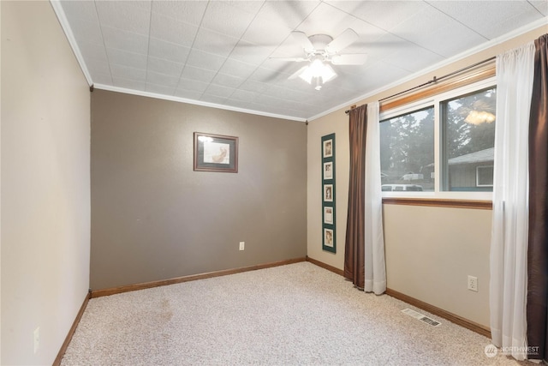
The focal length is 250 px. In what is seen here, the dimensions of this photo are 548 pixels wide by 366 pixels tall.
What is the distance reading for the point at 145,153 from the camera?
122 inches

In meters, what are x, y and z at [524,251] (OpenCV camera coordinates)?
(1.75, 0.48, 1.78)

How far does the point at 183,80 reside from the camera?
8.97 ft

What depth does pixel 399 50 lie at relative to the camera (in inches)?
84.7

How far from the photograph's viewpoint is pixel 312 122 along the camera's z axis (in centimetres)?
417

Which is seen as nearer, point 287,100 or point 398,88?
point 398,88

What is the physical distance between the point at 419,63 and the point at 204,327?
3091mm

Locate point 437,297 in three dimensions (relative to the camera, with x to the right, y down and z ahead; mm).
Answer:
(1556, 1081, 2410)

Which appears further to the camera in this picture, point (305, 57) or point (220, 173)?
point (220, 173)

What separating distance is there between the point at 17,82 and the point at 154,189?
6.81 ft

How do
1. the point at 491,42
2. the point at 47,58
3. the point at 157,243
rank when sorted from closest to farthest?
the point at 47,58, the point at 491,42, the point at 157,243

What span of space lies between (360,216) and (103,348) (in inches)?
107

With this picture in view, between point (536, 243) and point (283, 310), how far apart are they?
6.69ft

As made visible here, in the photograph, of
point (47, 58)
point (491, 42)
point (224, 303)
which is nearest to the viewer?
point (47, 58)

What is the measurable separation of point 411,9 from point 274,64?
1.15 meters

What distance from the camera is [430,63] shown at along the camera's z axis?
94.0 inches

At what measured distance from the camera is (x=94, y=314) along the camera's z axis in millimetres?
2410

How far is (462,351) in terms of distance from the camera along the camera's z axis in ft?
6.12

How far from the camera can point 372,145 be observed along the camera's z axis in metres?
2.92

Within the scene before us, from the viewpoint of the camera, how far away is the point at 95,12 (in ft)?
5.56

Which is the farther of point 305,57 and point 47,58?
point 305,57

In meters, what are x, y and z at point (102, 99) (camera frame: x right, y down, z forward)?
(-1.94, -0.95, 2.88)

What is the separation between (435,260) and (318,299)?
4.05 ft
